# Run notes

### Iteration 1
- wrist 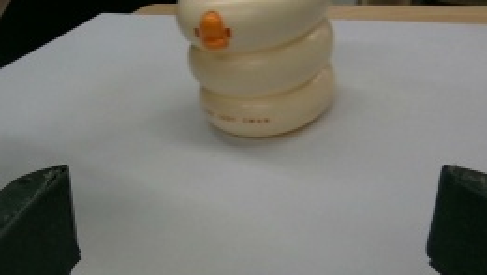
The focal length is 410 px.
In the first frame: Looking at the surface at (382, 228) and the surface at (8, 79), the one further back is the surface at (8, 79).
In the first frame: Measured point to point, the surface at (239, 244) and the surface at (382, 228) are 74mm apart.

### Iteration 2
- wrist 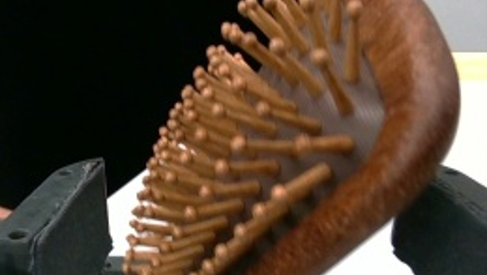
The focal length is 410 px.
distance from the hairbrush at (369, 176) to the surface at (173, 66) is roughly 1455mm
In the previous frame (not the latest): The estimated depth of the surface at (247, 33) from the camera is 240mm.

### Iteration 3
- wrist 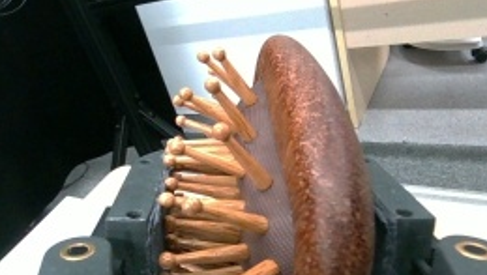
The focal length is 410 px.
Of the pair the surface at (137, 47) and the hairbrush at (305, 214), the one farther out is the surface at (137, 47).
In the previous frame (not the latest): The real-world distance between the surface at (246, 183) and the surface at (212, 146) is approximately 14mm.
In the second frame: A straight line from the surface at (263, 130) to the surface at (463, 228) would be 44mm long.
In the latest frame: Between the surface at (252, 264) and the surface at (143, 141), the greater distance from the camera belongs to the surface at (143, 141).
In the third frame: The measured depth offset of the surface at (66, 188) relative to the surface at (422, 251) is 1455mm.
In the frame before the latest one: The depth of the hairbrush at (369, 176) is 76mm.
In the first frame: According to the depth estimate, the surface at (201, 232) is 227mm from the camera.
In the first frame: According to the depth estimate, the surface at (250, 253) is 210mm from the camera.
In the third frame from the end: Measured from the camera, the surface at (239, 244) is 216mm away.
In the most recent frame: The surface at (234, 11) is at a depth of 1433mm.
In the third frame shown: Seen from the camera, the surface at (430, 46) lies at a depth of 1730mm.
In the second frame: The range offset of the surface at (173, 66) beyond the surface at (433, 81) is 1403mm.
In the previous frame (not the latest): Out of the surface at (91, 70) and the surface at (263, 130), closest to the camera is the surface at (263, 130).
